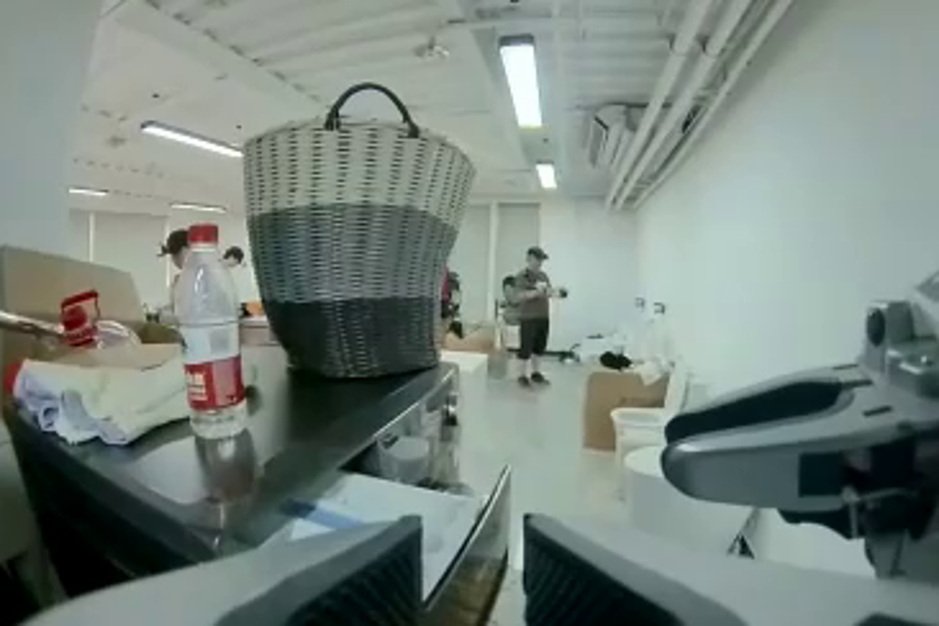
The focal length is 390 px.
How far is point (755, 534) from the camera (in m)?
1.423
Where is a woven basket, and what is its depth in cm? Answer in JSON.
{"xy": [352, 206], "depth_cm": 56.7}
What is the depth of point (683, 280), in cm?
303.6
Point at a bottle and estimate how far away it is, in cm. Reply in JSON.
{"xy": [203, 293], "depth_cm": 34.8}
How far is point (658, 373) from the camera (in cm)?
256.7
